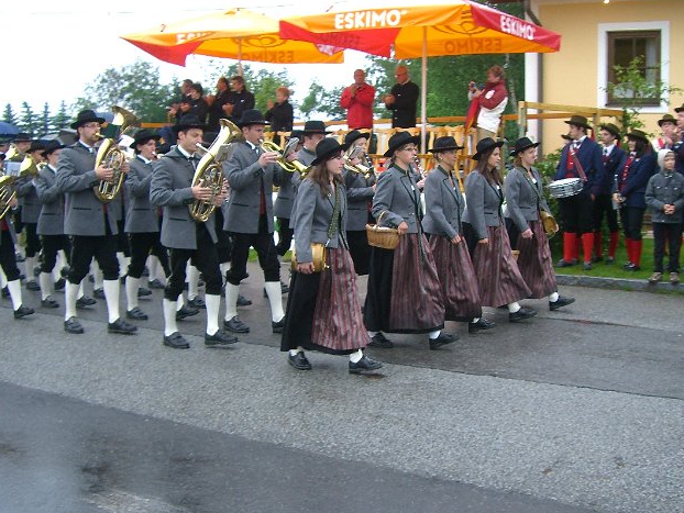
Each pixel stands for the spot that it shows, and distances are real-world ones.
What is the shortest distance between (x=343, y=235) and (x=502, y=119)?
23.0ft

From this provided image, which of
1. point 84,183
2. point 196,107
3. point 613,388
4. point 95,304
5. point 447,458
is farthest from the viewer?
point 196,107

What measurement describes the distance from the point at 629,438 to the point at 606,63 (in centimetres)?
1271

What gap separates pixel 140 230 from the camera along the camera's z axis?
407 inches

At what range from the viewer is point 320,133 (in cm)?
1045

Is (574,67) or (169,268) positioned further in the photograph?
(574,67)

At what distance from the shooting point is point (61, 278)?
1349 centimetres

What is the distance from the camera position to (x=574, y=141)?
13.3 metres

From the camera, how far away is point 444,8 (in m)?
12.4

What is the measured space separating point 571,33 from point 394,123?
13.7 feet

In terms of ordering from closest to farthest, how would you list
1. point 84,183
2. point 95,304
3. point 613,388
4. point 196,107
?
point 613,388 → point 84,183 → point 95,304 → point 196,107

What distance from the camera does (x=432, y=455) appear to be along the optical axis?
610 centimetres

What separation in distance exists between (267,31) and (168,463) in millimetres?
10271

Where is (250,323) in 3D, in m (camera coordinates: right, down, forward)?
(-0.95, 0.70, 10.48)

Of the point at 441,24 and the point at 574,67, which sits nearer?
the point at 441,24

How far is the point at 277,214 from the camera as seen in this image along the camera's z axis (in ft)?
38.5

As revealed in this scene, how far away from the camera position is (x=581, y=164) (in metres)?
13.2

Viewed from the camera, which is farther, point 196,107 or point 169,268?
point 196,107

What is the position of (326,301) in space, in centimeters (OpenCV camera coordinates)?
(-13, 37, 817)

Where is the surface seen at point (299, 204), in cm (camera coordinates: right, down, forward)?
(-34, -41, 807)

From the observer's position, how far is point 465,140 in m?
14.8

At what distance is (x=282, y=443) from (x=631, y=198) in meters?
7.65

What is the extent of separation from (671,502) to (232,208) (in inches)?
224
